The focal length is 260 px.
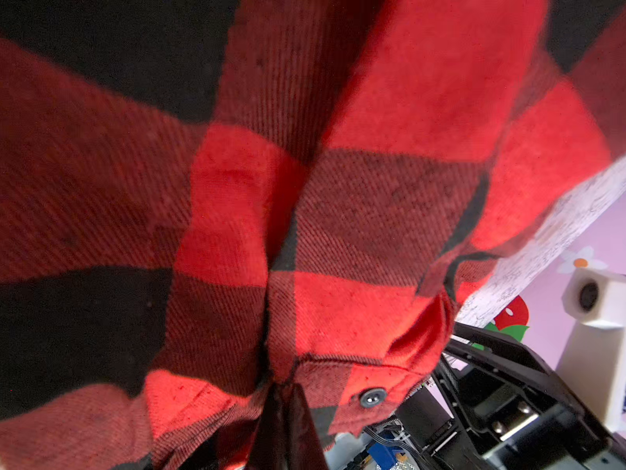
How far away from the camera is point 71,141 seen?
0.130 feet

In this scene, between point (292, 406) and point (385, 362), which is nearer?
point (292, 406)

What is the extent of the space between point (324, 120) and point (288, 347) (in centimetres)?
6.7

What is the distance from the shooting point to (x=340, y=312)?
0.287ft

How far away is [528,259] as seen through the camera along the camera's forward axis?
1.183 feet

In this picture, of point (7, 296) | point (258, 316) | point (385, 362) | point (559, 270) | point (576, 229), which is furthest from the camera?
point (559, 270)

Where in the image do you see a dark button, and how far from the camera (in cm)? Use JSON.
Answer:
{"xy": [371, 396], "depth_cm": 12.3}

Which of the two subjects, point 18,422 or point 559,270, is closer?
point 18,422

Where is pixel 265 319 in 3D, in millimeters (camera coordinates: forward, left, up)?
(81, 16, -25)

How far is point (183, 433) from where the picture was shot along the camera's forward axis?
3.63 inches

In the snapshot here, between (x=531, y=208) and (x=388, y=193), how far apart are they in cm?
5.6

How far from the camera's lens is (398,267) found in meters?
0.082

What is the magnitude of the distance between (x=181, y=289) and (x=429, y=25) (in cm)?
7.0

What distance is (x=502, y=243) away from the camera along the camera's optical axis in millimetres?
102

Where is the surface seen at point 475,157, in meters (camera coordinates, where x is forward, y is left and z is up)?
(0.061, -0.034, 0.015)

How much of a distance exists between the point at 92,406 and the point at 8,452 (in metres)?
0.019

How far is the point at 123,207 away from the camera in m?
0.047

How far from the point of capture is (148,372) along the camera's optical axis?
2.76 inches
